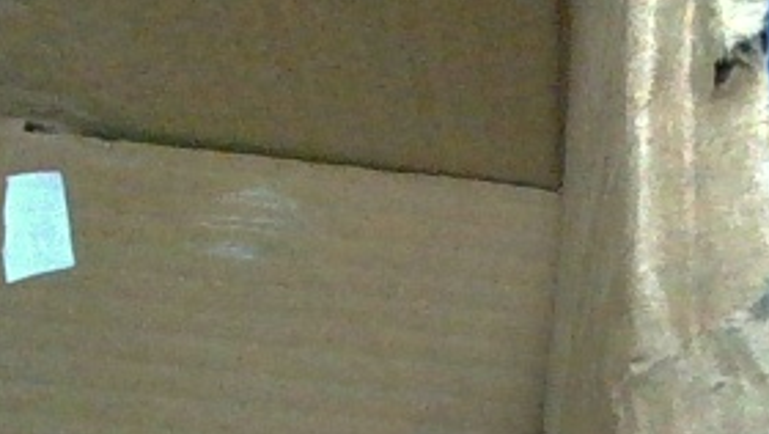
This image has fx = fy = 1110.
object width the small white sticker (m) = 0.02
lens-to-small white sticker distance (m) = 0.29
